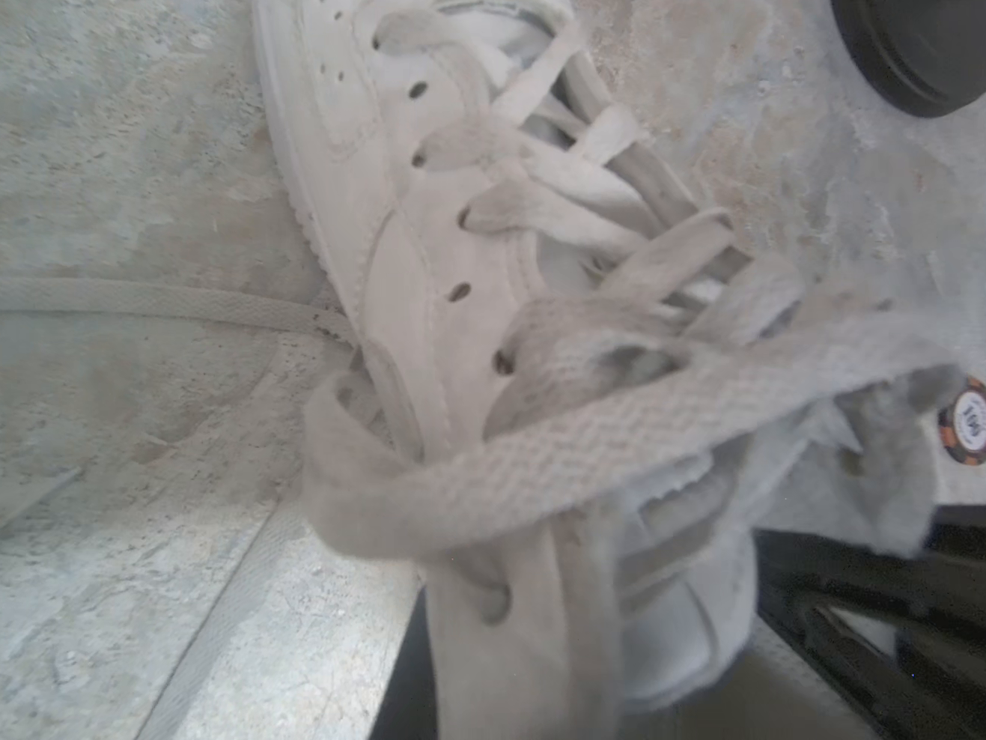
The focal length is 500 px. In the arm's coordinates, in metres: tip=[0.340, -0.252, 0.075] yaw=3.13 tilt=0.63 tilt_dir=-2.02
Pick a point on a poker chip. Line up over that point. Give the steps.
Poker chip: at (972, 416)
Going straight down, the gripper lands at: (400, 511)
Gap right in the image ≈ 0.271 m
Gap up in the image ≈ 0.018 m
Image right, in the arm's axes = (cos(yaw), sin(yaw)) = (cos(3.13), sin(3.13)) = (-1.000, 0.012)
Image up, in the arm's axes = (-sin(yaw), cos(yaw)) = (-0.012, -1.000)
Move = gap right × image right + gap up × image up = 0.271 × (-1.000, 0.012) + 0.018 × (-0.012, -1.000) = (-0.271, -0.015) m
New position = tip + move = (0.340, -0.252) + (-0.271, -0.015) = (0.069, -0.267) m
Distance to move = √((-0.271)² + (-0.015)²) = 0.271 m
Already lined up (within 0.02 m)? 0.271 ≥ 0.02, so no
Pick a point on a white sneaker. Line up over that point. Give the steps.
White sneaker: at (429, 86)
Going straight down, the gripper lands at: (400, 511)
Gap right in the image ≈ -0.005 m, ignoring height (the point only appears right of the landing spot because of the viewpoint)
Gap up in the image ≈ 0.097 m
Image right, in the arm's axes = (cos(yaw), sin(yaw)) = (cos(3.13), sin(3.13)) = (-1.000, 0.012)
Image up, in the arm's axes = (-sin(yaw), cos(yaw)) = (-0.012, -1.000)
Move = gap right × image right + gap up × image up = -0.005 × (-1.000, 0.012) + 0.097 × (-0.012, -1.000) = (0.004, -0.097) m
New position = tip + move = (0.340, -0.252) + (0.004, -0.097) = (0.344, -0.349) m
Distance to move = √(0.004² + (-0.097)²) = 0.097 m
Already lined up (within 0.02 m)? 0.097 ≥ 0.02, so no
